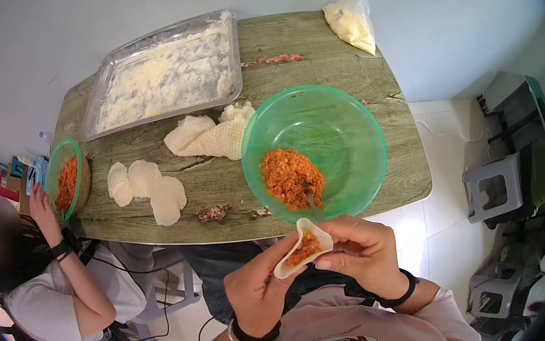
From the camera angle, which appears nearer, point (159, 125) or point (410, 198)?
point (410, 198)

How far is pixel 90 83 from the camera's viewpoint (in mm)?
499

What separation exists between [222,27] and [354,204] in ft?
1.868

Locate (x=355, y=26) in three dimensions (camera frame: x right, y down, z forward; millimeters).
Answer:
(224, -367, 418)

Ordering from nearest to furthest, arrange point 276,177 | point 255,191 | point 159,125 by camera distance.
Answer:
1. point 255,191
2. point 276,177
3. point 159,125

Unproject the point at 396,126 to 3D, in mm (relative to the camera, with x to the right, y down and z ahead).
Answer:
(277, -91, 396)

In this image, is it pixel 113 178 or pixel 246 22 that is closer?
pixel 113 178

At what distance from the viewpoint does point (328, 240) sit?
203mm

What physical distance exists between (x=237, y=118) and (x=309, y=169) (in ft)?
0.504

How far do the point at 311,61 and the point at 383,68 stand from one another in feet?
0.631

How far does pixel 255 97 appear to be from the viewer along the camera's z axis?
0.429m

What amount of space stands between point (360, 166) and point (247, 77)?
0.316m

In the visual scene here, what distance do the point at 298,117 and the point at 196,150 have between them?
21.3 centimetres

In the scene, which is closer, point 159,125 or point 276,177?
point 276,177

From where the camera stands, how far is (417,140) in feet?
1.280

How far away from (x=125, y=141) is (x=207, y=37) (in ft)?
1.203

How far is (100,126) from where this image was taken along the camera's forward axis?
44.4cm

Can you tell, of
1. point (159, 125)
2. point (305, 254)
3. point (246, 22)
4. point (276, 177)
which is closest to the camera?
point (305, 254)

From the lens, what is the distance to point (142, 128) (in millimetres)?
436

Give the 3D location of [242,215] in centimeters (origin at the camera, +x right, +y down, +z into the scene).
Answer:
(-5.4, 8.3, 37.7)

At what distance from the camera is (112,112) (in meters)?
0.453

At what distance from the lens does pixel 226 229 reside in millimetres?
374

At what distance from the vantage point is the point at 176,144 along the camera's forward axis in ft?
1.296
